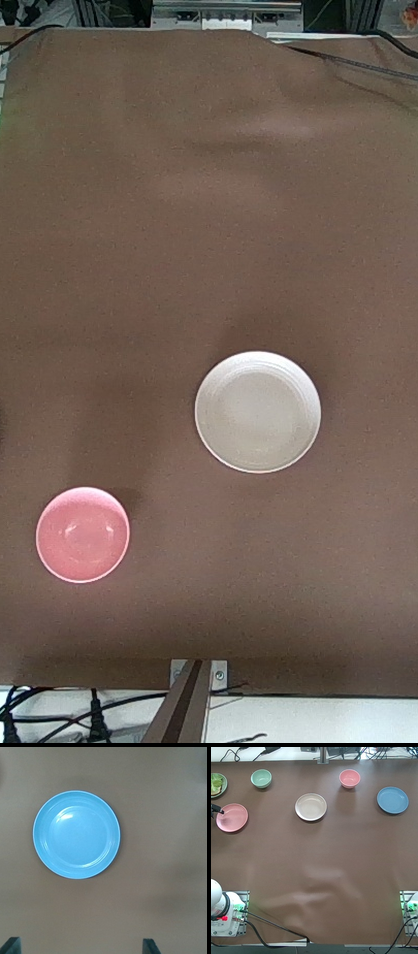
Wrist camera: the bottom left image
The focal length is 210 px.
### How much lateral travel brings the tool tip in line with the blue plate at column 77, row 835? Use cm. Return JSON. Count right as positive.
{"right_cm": -3.4}

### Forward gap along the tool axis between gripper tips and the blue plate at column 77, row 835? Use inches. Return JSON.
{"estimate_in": 13.2}

